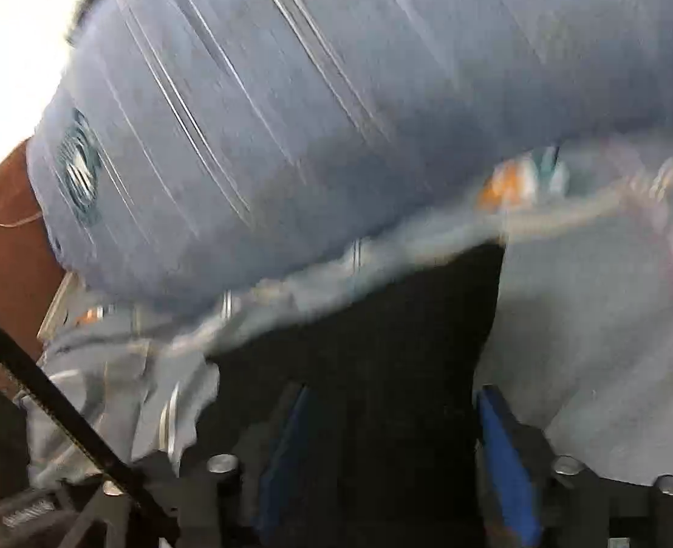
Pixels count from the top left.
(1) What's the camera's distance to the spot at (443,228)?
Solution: 0.287 metres
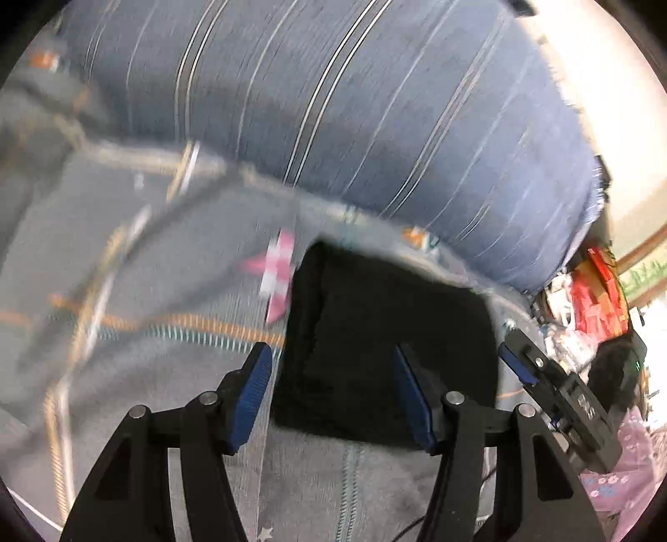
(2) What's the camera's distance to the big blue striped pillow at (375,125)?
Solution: 0.262 metres
